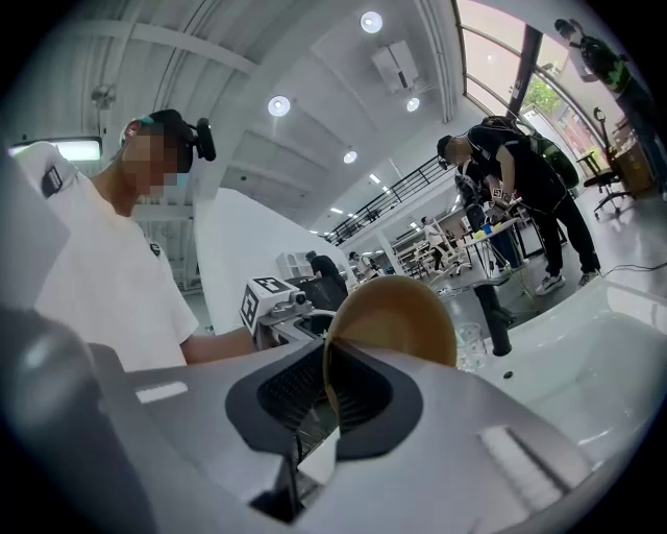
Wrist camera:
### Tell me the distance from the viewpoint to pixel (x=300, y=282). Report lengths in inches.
About 56.7 in from the camera.

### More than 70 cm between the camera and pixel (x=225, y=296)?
yes

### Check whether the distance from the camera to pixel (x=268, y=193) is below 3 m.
no

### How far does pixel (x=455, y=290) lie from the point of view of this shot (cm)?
Its depth is about 206.1 cm.

